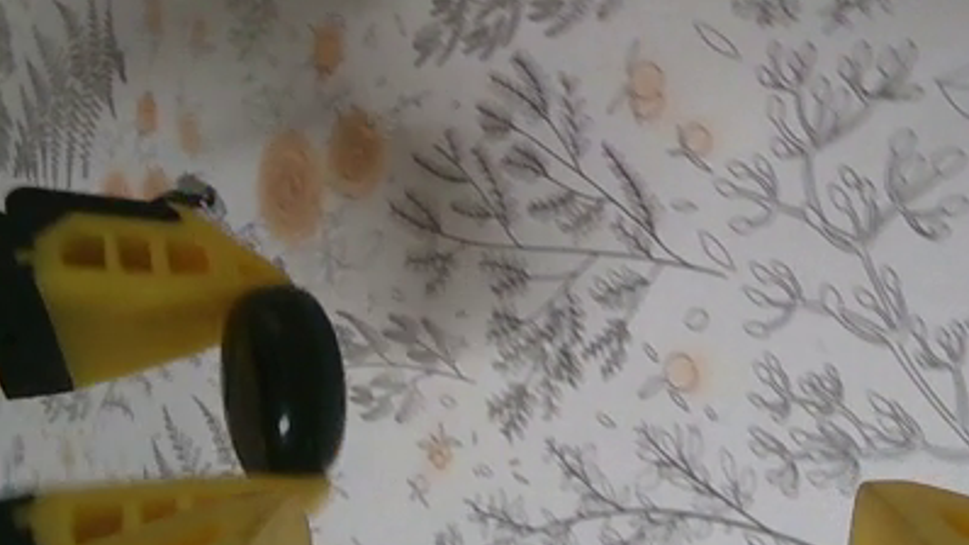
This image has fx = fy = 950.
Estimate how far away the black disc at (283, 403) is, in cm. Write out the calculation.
Actual size ≈ 4.2 cm
Opposite edges: (283, 288), (283, 473)
Apparent size = 473 - 288 = 185 px
Depth = focal length · actual size / apparent size = 950 · 4.2 / 185 = 21.6 cm
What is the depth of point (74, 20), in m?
0.47
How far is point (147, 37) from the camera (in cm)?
41.1
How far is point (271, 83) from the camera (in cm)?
34.4
